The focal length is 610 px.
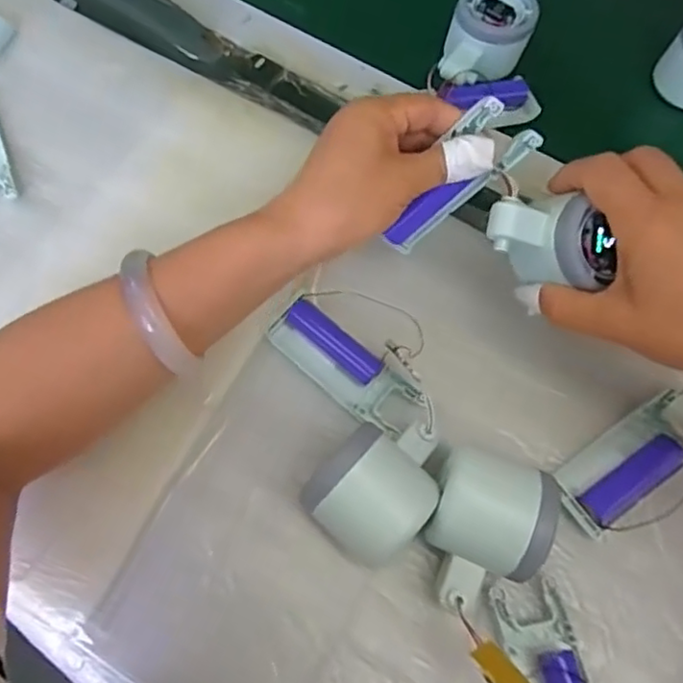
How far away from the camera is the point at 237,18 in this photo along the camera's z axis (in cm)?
47.6

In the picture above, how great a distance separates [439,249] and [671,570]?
0.709 feet

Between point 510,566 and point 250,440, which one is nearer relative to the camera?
point 510,566

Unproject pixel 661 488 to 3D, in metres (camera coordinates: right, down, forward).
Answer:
(0.177, 0.080, 0.379)

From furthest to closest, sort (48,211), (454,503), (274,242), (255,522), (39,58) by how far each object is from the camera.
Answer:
(39,58) > (48,211) > (255,522) > (454,503) > (274,242)

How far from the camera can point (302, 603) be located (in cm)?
34.9

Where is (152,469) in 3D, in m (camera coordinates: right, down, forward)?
(-0.114, 0.075, 0.363)

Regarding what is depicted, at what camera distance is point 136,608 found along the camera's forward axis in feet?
1.123

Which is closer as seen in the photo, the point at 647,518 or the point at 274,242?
the point at 274,242

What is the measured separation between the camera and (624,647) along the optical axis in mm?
360

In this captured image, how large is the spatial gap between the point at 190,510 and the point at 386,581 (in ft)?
0.383

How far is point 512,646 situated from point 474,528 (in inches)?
2.94

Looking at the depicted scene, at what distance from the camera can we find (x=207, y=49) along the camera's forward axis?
0.465 meters

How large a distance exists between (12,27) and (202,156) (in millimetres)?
212

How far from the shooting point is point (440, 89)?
453 mm

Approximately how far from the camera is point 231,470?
0.371 meters

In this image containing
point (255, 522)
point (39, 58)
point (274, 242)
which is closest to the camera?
point (274, 242)

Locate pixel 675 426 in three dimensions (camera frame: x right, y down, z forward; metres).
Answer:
(0.192, 0.047, 0.391)

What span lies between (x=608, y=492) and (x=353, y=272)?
19.5cm

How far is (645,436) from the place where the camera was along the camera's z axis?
1.273 feet

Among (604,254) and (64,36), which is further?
(64,36)

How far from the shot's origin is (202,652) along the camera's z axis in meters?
0.339
